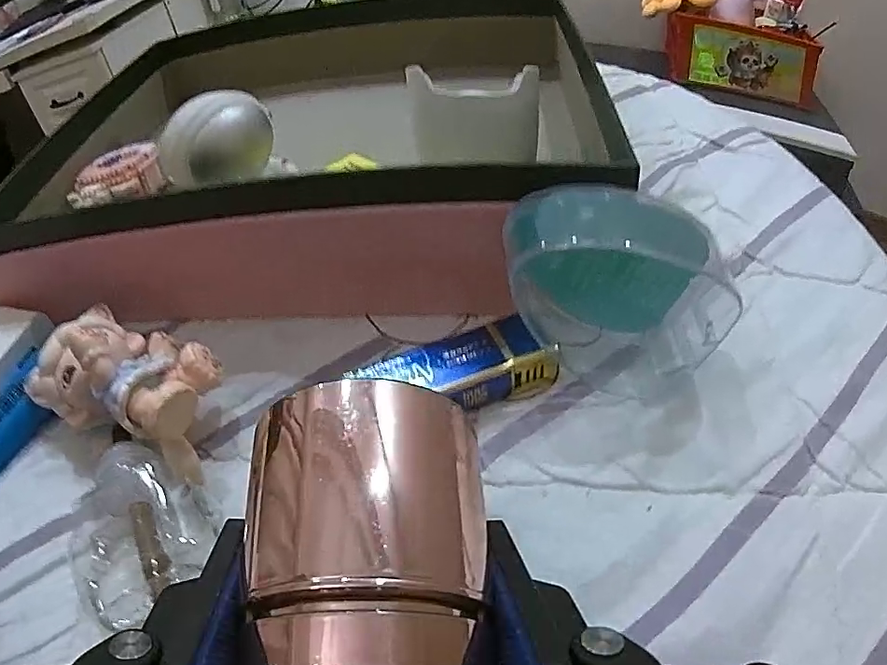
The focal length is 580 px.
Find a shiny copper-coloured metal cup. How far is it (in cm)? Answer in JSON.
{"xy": [364, 554], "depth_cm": 8.8}
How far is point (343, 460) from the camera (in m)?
0.10
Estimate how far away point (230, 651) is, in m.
0.09
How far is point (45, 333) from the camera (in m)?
0.23
